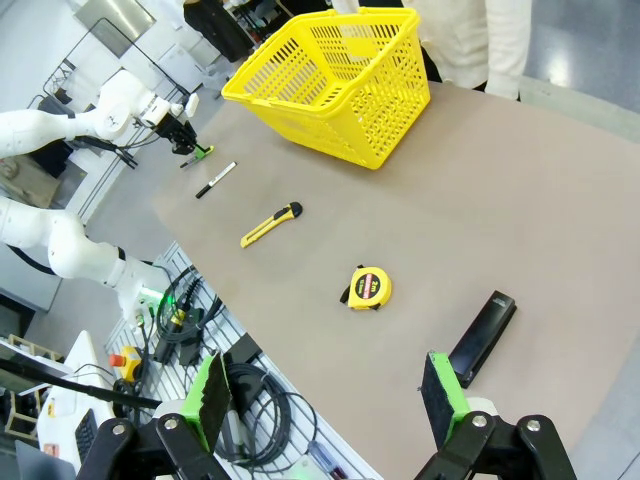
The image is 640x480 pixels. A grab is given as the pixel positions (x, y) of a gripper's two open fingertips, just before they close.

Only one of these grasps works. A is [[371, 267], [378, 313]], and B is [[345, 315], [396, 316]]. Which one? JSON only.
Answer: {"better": "A", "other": "slips"}

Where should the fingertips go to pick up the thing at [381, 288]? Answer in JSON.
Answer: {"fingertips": [[347, 290], [401, 294]]}

